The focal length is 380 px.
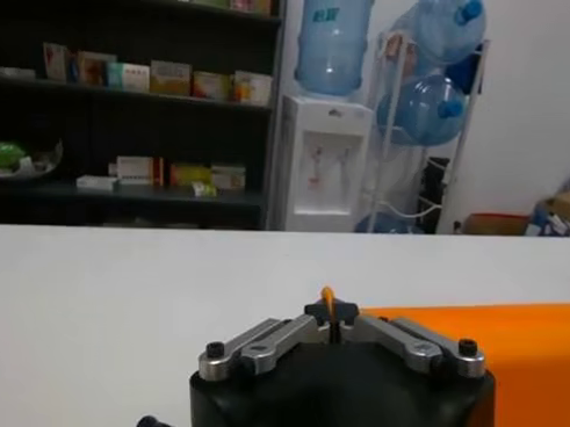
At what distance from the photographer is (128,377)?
0.260m

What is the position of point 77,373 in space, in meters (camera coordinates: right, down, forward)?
(-0.138, 0.106, 0.260)

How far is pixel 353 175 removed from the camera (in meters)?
1.516

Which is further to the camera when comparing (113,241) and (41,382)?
(113,241)

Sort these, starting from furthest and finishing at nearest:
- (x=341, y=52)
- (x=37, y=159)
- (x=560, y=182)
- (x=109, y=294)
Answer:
1. (x=560, y=182)
2. (x=37, y=159)
3. (x=341, y=52)
4. (x=109, y=294)

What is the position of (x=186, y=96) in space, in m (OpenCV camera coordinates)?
(-0.357, -0.425, 1.418)

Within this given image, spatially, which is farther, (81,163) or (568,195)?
(568,195)

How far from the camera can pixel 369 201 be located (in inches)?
76.21

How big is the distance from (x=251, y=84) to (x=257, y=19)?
220 mm

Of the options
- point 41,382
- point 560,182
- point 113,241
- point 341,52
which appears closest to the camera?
point 41,382

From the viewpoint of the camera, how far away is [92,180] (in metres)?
1.509

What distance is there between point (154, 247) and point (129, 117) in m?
1.384

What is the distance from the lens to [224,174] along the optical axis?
1666mm

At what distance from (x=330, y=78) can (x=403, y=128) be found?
0.356 m

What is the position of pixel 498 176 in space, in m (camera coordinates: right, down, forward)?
(1.197, -0.205, 2.054)

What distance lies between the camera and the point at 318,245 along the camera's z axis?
468 millimetres

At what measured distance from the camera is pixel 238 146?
1.748 m

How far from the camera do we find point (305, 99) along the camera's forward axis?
141.6 cm

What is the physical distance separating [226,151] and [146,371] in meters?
1.543

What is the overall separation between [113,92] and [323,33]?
771 mm

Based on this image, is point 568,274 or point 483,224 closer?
point 568,274

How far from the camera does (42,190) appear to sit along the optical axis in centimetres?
142.2

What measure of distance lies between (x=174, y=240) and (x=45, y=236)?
13.3 cm
